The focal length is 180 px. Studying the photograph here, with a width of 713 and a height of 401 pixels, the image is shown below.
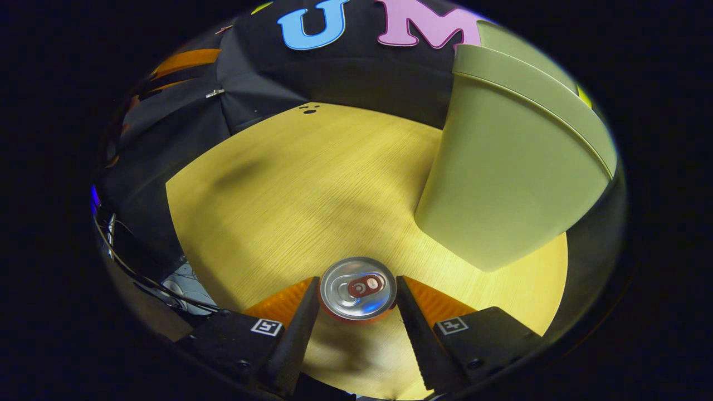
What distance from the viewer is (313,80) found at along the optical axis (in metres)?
0.567

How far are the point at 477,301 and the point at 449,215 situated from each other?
150mm

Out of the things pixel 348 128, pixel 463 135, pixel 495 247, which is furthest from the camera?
pixel 348 128

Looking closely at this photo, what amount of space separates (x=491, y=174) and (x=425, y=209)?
0.112 m

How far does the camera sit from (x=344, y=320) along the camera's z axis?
0.318ft

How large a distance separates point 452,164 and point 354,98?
0.631m

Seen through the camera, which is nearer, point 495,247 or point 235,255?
point 495,247

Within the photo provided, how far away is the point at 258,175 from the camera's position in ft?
1.137

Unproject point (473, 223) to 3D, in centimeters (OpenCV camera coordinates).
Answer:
(13.2, 2.3, 17.3)

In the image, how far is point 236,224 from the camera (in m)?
0.260

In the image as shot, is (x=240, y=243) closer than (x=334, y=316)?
No

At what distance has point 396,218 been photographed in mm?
272

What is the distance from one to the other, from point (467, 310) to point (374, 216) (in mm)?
211

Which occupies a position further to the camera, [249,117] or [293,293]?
[249,117]

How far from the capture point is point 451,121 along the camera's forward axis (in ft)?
0.429

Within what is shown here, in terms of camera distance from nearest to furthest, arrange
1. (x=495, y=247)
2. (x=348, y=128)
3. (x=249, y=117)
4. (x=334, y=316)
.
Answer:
1. (x=334, y=316)
2. (x=495, y=247)
3. (x=348, y=128)
4. (x=249, y=117)

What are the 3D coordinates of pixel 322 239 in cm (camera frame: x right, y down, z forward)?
(-5.0, 5.3, 24.7)

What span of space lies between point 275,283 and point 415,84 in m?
0.642

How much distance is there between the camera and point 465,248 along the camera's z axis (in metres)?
0.203

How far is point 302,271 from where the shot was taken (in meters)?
0.212

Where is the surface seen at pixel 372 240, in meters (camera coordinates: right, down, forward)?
(0.020, 0.055, 0.245)

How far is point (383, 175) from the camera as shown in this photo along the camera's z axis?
34.2 centimetres

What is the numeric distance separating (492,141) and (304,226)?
263 millimetres
